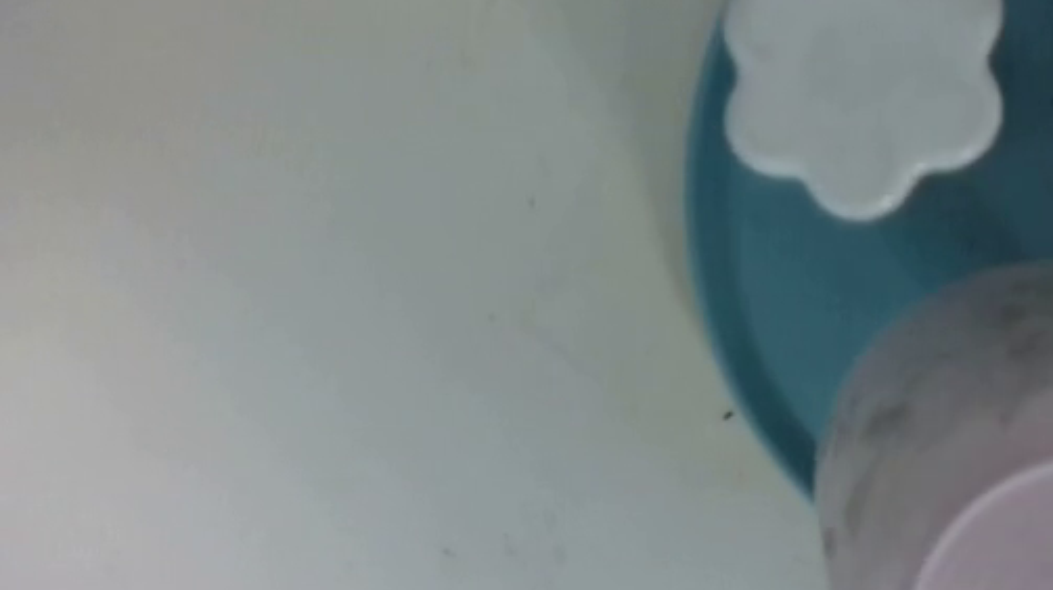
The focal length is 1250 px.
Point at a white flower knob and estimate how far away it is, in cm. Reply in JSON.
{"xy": [859, 40], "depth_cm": 14.5}
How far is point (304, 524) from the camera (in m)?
0.32
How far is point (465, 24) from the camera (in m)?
0.30
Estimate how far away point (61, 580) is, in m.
0.34
